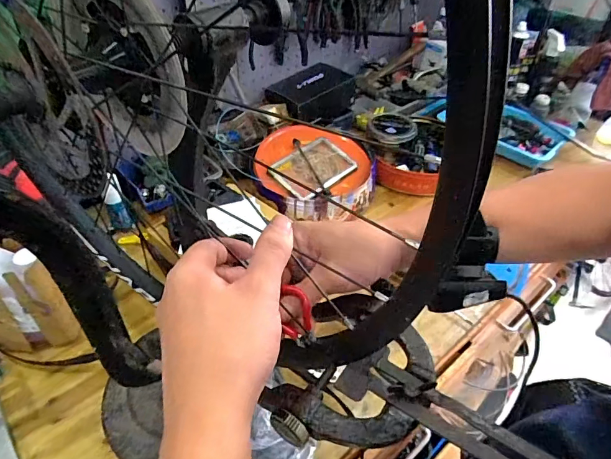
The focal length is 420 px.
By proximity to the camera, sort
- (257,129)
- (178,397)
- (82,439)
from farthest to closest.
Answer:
1. (257,129)
2. (82,439)
3. (178,397)

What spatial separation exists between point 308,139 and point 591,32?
3.720 ft

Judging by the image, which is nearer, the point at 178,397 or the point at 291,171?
the point at 178,397

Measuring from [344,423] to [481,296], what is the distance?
0.182 metres

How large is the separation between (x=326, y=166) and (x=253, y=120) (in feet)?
0.715

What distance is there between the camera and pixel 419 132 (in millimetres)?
1118

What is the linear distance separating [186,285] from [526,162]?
111.8 cm

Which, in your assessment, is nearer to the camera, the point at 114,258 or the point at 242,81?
the point at 114,258

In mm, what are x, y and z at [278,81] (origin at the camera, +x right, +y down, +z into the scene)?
(-76, -410, 1153)

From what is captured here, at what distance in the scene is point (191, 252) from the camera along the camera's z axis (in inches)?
10.70

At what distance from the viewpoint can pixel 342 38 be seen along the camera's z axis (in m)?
1.231

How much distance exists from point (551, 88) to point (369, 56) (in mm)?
578

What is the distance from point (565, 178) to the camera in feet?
1.230

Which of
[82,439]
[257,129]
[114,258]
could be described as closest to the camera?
[114,258]

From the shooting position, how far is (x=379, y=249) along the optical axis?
0.350 meters

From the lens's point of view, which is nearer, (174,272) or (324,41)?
(174,272)

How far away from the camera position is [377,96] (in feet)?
4.201

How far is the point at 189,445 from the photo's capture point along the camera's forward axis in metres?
0.193

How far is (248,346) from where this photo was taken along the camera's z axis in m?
0.218

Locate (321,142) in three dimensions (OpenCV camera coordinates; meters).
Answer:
(0.040, -0.218, 1.039)

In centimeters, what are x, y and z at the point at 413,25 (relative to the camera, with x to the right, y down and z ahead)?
(35.6, -68.0, 138.9)

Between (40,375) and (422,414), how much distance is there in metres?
0.656

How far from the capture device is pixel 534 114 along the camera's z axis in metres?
1.314
